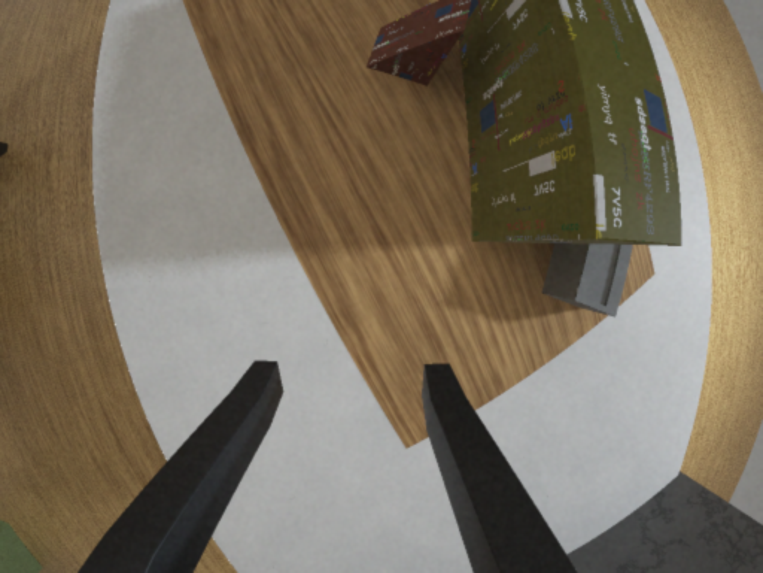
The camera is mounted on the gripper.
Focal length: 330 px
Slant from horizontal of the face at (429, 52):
90 degrees
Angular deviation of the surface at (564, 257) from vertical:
0 degrees
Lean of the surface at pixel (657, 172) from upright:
90 degrees
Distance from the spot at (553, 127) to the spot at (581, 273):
129 millimeters
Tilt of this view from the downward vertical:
11 degrees
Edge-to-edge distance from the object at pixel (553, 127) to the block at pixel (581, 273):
5 millimeters
